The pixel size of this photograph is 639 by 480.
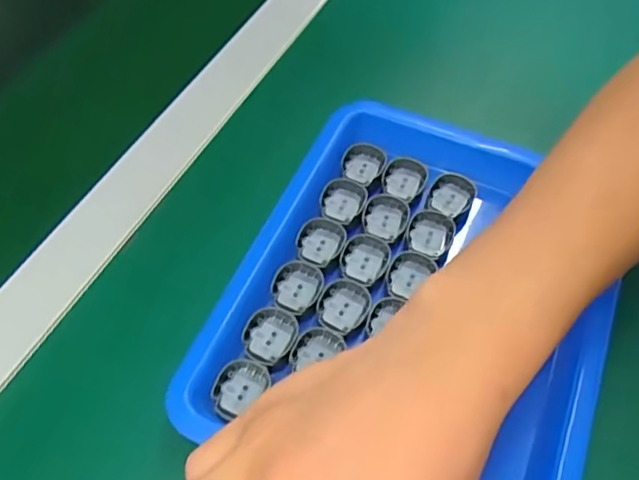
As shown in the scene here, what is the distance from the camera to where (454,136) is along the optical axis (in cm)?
34.3

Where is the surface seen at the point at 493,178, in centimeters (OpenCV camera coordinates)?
(10.0, -3.5, 33.8)

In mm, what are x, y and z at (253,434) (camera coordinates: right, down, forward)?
(-23, 67, 204)

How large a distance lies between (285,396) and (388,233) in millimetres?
133

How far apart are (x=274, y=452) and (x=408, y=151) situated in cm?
21.5

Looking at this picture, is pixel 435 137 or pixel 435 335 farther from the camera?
pixel 435 137

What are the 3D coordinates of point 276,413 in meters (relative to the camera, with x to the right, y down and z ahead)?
(-0.015, 0.061, 0.206)

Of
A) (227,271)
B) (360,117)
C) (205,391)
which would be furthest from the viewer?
(227,271)

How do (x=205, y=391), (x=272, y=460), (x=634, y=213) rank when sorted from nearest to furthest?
(x=272, y=460) < (x=634, y=213) < (x=205, y=391)

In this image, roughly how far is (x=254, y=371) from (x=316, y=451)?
9.6 cm

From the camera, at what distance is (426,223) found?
32.4cm

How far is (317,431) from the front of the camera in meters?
0.19

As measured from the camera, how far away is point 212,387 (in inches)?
10.57

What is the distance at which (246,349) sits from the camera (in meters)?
0.28

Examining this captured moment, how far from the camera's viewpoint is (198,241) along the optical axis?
541 millimetres

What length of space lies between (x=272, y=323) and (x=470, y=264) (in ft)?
0.36

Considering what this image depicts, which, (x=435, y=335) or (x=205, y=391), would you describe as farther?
(x=205, y=391)

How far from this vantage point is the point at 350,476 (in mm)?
182

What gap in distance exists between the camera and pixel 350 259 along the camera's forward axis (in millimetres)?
312

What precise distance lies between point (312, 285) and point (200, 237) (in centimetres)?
26.2

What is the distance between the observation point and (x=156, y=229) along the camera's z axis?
20.55 inches

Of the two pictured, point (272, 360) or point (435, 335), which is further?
point (272, 360)

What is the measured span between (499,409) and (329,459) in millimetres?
60
